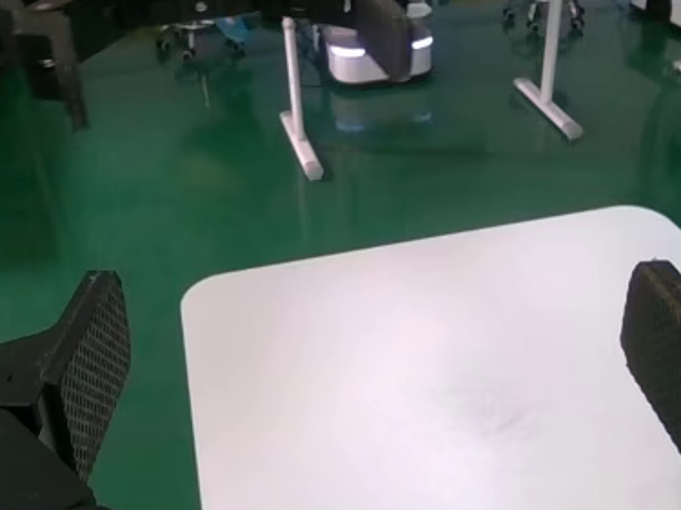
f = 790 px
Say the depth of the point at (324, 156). That's 2.79 m.
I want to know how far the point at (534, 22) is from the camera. Looks like 3.81 m.
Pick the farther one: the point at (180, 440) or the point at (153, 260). The more distant is the point at (153, 260).
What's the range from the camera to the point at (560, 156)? 2.72 m from the camera.
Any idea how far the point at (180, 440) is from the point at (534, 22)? I get 2.89 m.
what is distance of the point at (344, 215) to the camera Somewhere near 2.46 m.
